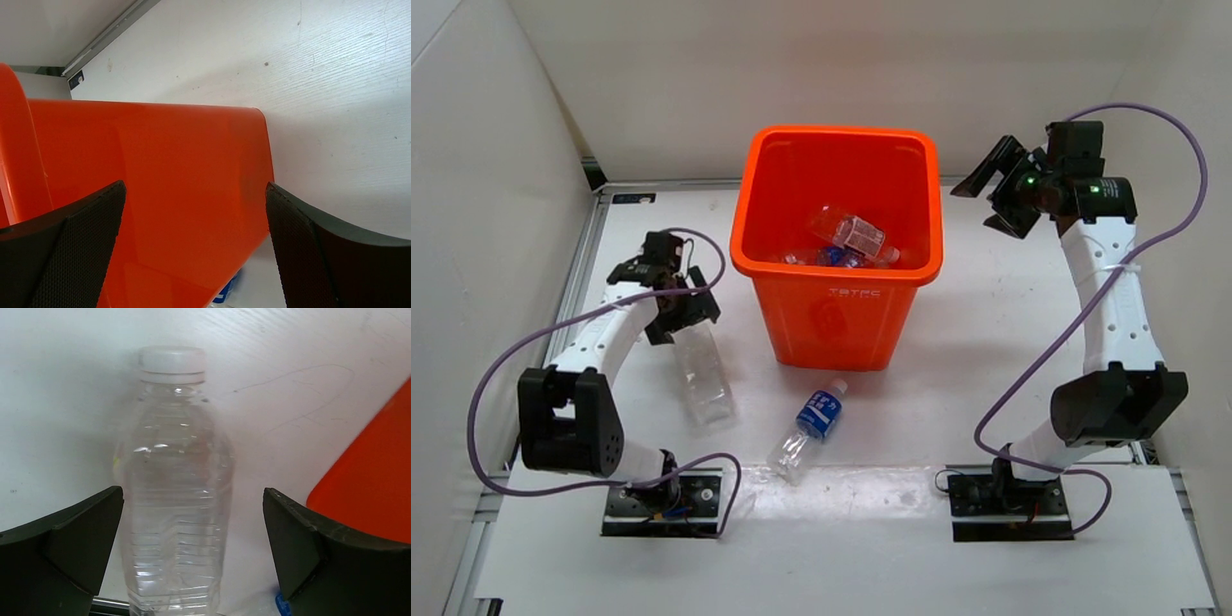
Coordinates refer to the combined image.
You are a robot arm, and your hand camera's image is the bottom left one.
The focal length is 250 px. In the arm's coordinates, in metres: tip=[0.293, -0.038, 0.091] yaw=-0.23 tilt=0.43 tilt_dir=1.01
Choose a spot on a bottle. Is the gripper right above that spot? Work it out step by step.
Bottle: at (173, 488)
Spot straight below the gripper: (181, 440)
Offset right in the image ~ -0.009 m
Offset up in the image ~ -0.049 m
Image right, in the arm's axes = (cos(yaw), sin(yaw)) = (cos(-0.23), sin(-0.23)) = (0.974, -0.228)
Image up, in the arm's axes = (-sin(yaw), cos(yaw)) = (0.228, 0.974)
Move = offset right * image right + offset up * image up = -0.009 * (0.974, -0.228) + (-0.049) * (0.228, 0.974) = (-0.020, -0.046) m
Goal = tip + move = (0.293, -0.038) + (-0.020, -0.046) = (0.273, -0.084) m
Length of the move = sqrt((-0.020)**2 + (-0.046)**2) = 0.050 m
Lined up (within 0.02 m)? 0.050 >= 0.02, so no
